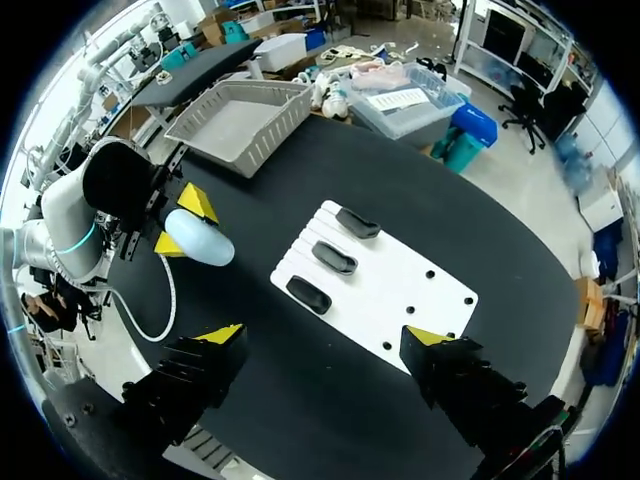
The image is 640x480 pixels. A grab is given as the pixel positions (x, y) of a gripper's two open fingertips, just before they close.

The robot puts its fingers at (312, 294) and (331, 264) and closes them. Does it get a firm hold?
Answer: No

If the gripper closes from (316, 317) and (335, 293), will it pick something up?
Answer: Yes

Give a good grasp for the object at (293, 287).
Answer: [[300, 309], [320, 280]]

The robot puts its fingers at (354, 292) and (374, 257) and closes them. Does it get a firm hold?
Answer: No

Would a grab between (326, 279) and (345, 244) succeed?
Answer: Yes

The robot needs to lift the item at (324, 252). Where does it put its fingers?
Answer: [[325, 275], [344, 247]]

